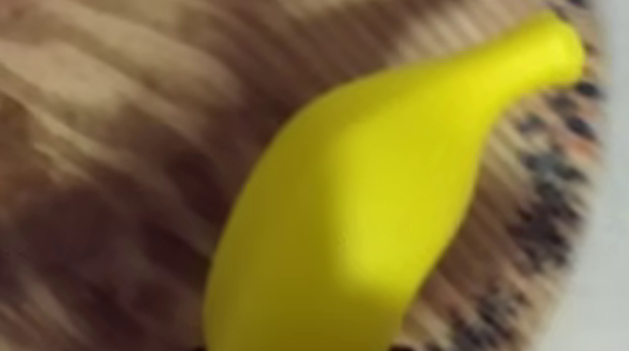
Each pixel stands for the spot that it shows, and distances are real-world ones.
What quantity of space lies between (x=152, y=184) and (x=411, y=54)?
0.07 metres

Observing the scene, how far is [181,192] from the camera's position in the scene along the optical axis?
0.19 metres

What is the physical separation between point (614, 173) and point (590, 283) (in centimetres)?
3.5

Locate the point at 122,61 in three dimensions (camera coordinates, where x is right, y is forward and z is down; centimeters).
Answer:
(-4.9, 18.3, -2.9)

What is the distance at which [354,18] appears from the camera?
18.7cm

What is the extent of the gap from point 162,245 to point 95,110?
4.0cm

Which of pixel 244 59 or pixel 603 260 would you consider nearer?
pixel 244 59

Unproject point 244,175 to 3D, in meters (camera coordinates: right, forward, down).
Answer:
(-0.018, 0.192, 0.000)

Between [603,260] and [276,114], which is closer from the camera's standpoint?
[276,114]

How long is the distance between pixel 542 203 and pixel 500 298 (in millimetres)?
29

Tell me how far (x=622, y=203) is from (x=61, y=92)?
6.48 inches

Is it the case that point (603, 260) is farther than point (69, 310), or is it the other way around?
point (603, 260)

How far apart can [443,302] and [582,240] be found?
5.0cm

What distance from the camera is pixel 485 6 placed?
0.19 m

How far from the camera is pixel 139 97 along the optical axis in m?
0.18

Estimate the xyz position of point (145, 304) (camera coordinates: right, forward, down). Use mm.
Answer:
(-46, 195, 35)

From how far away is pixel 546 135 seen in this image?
0.636 feet

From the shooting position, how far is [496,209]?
0.645ft

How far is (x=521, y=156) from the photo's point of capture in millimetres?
194

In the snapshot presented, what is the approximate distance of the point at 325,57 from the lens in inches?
7.41

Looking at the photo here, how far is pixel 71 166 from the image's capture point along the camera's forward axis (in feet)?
0.61
